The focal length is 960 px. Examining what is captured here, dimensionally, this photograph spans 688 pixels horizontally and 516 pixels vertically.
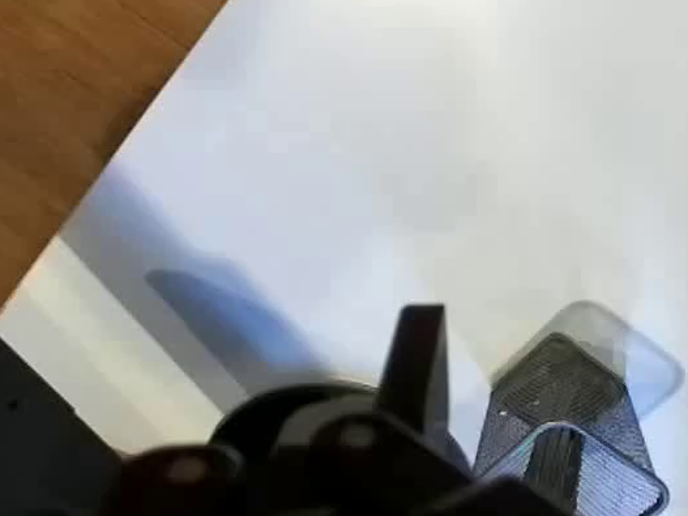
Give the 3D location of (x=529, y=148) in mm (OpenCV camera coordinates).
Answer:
(108, -64, 550)

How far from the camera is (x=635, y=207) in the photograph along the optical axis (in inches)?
21.97

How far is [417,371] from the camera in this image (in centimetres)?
13.4

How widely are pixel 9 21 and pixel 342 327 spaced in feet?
3.42

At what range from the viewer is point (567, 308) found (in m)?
0.60

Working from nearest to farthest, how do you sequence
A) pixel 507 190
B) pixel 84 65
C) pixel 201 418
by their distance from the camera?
1. pixel 507 190
2. pixel 201 418
3. pixel 84 65

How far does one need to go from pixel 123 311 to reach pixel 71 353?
0.05 metres

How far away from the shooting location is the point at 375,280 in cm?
61.7

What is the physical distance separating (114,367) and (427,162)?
0.27 meters

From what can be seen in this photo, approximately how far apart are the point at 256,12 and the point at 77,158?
1.11m

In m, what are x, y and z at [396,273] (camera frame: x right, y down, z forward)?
(0.034, 0.010, 0.612)

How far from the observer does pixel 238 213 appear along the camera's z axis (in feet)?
1.99

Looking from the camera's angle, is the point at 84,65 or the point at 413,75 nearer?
the point at 413,75

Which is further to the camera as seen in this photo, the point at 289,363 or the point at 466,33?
the point at 289,363

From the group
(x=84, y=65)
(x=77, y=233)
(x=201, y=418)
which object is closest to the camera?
(x=77, y=233)

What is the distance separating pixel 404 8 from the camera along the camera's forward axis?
52.0 centimetres

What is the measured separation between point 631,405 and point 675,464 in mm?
86

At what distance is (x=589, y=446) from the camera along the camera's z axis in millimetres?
546

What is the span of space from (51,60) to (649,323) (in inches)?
45.18

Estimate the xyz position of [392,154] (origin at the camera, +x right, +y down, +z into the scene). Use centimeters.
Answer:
(2.9, -6.1, 56.8)

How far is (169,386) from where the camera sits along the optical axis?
27.13 inches

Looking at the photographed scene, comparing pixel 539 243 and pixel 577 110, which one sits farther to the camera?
pixel 539 243

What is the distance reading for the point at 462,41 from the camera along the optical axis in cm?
52.4
